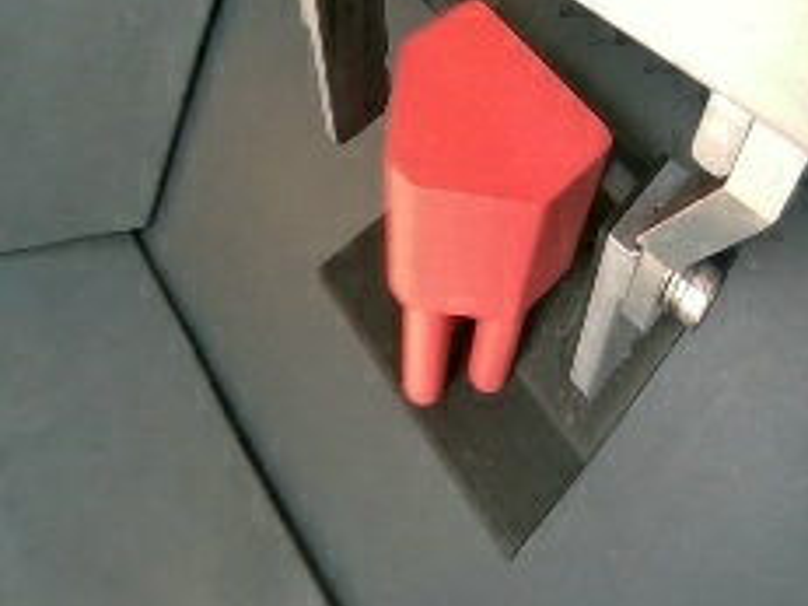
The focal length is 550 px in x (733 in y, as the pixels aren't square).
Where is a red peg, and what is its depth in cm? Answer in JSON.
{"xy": [494, 166], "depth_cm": 12.9}
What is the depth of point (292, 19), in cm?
28.2
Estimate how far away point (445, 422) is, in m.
0.212
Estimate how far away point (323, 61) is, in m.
0.149
